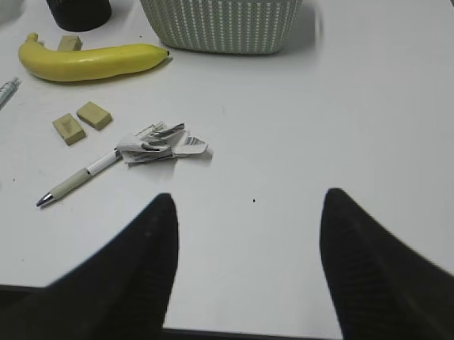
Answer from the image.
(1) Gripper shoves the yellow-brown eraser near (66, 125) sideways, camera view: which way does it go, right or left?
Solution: left
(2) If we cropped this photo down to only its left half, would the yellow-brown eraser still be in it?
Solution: yes
